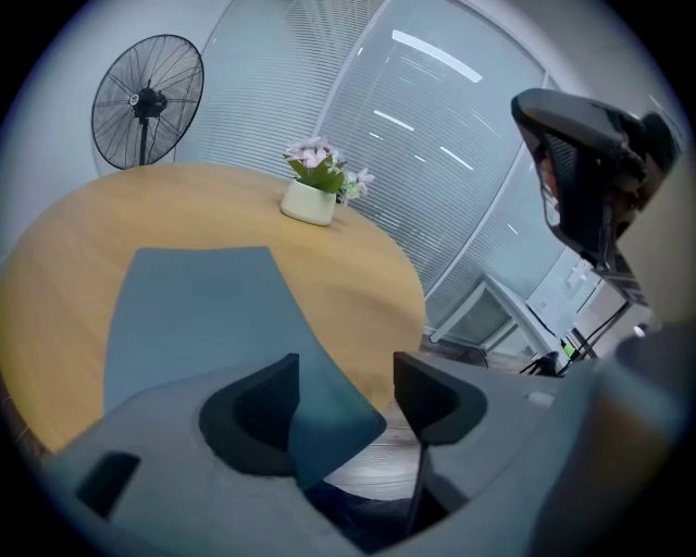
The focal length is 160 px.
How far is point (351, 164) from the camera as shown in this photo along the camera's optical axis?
77.9cm

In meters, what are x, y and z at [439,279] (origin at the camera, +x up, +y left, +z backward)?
(-0.029, -0.669, -1.095)

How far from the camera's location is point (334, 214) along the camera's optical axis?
0.505 meters

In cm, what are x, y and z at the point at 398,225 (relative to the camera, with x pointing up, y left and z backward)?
(29.5, -30.6, -93.4)

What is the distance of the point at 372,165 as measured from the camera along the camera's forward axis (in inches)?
30.50

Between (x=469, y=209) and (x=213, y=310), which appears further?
(x=469, y=209)

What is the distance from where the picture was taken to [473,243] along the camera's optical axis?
93.7 cm

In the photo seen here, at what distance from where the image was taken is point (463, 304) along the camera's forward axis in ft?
3.852

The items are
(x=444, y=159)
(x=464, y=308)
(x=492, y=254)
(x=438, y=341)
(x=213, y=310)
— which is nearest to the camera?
(x=213, y=310)

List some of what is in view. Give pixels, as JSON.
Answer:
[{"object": "pedestal fan", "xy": [147, 101]}]

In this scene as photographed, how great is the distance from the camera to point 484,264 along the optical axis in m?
1.011

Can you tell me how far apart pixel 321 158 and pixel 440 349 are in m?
1.690

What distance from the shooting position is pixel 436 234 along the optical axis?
940 mm

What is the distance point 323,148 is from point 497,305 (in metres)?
1.690

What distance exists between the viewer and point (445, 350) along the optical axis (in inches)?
53.18

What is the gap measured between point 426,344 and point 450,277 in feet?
2.156

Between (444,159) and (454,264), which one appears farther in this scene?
(454,264)

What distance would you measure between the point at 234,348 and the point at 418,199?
101.4cm
